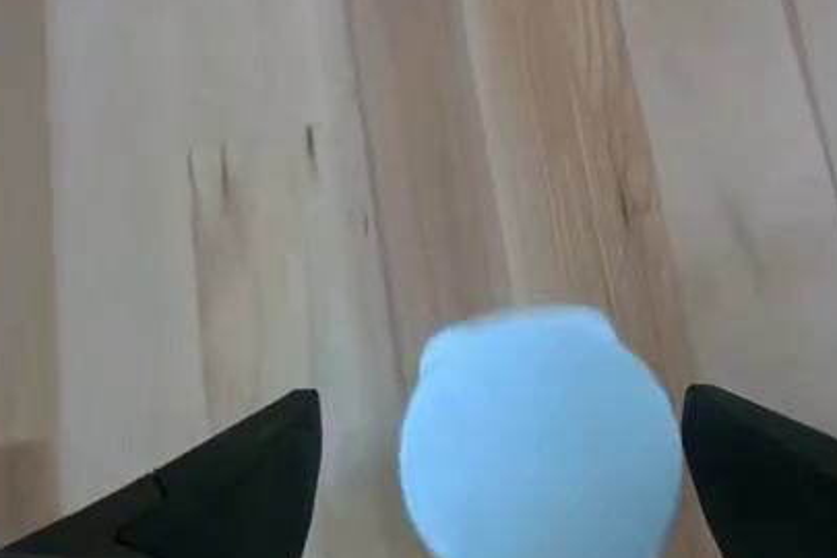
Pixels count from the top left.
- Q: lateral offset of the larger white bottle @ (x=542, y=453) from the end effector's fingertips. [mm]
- 4 mm right
